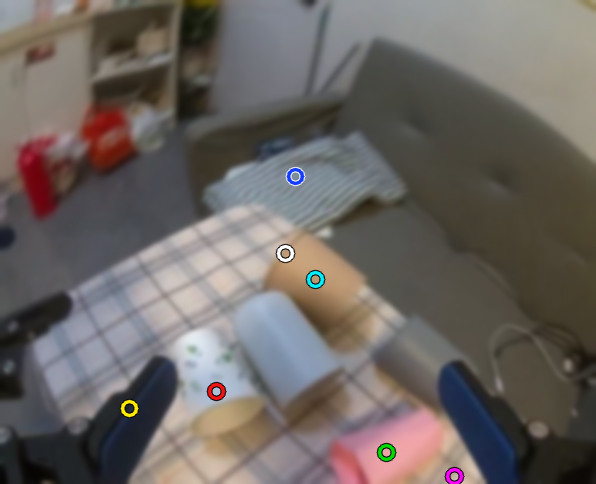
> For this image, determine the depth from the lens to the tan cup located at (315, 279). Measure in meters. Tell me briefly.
About 0.311 meters.
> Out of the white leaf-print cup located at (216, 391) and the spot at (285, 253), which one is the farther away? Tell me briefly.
The spot at (285, 253) lies farther out.
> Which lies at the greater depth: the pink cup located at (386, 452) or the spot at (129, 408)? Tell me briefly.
I'd go with the pink cup located at (386, 452).
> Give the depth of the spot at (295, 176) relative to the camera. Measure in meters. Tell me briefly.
Roughly 0.839 meters from the viewpoint.
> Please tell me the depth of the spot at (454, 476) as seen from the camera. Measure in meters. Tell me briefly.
I'd say 0.232 meters.
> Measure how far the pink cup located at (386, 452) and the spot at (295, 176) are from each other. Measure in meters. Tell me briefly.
It's about 0.728 meters.
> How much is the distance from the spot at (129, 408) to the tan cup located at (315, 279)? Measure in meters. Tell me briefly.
Approximately 0.250 meters.
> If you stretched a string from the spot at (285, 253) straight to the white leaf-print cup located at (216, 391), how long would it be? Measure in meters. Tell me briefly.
Roughly 0.154 meters in a straight line.
